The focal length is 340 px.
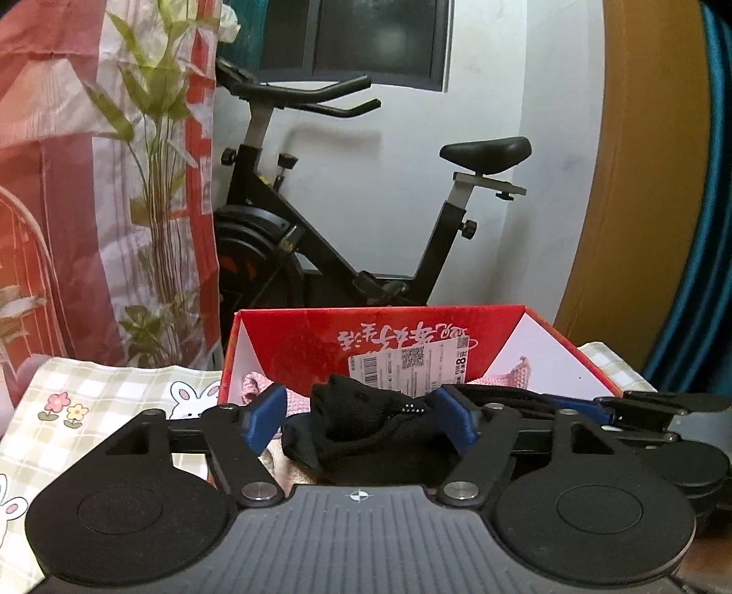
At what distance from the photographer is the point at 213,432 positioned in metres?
0.084

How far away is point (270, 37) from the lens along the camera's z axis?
1.038 meters

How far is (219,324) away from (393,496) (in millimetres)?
1075

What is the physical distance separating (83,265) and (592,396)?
69.3 centimetres

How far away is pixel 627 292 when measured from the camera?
0.574 meters

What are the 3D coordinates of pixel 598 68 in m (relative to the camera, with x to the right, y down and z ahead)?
(0.556, -0.562, 0.497)

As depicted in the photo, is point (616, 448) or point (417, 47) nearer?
point (616, 448)

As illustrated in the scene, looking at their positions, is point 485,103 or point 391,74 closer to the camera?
point 485,103

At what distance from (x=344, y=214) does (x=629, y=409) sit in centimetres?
111.4

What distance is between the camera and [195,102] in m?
0.608

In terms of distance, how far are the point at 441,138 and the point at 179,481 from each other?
3.934ft

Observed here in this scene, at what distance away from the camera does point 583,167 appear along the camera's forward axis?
65.6 cm

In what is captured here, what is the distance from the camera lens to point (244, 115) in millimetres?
924

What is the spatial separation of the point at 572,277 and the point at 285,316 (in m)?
0.626

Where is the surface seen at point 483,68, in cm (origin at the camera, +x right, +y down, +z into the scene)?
(41.9, -82.3, 90.1)

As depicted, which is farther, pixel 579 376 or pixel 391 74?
pixel 391 74

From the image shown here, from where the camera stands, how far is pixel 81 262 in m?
0.410

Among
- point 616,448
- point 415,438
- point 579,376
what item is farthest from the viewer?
point 579,376

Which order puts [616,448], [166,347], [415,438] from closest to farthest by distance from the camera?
[616,448], [415,438], [166,347]

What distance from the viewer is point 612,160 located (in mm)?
474

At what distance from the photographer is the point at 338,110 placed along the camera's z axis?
962mm

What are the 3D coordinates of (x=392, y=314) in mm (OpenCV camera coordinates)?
(30, 5, 320)

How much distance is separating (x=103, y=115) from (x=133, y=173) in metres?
0.140
